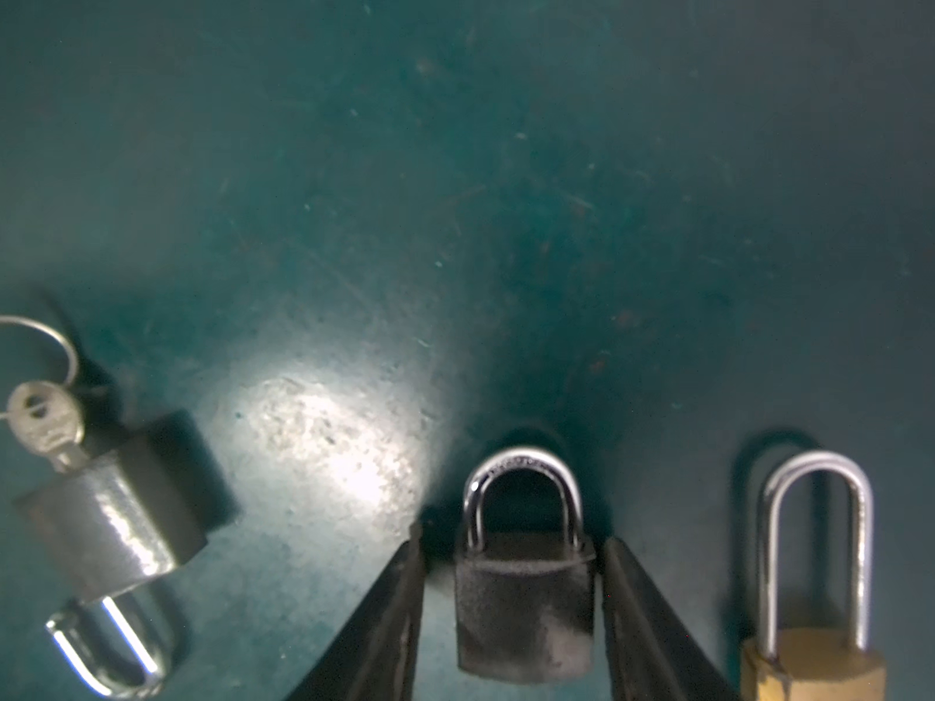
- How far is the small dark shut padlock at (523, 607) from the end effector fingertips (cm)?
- 1.0 centimetres
